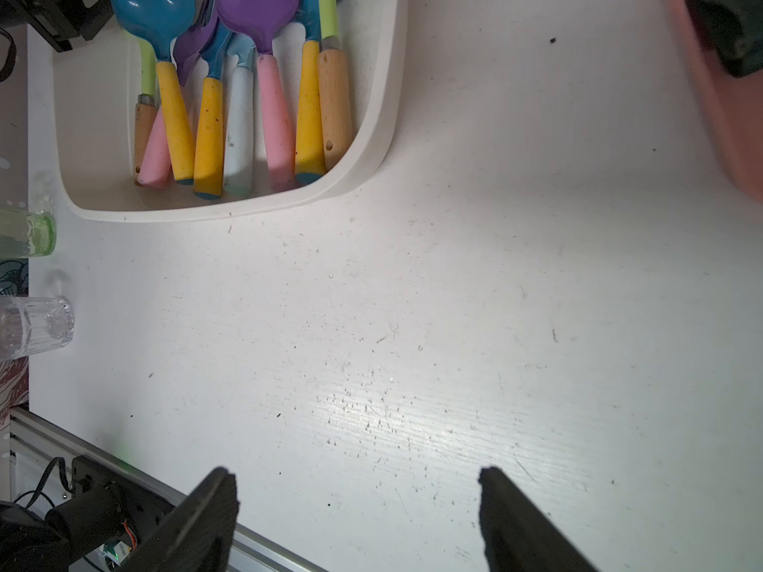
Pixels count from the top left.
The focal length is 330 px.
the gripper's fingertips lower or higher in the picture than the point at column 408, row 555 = higher
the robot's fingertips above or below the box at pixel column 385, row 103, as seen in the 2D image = below
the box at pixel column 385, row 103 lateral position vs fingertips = right 17 mm
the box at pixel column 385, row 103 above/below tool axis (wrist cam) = up 93 mm
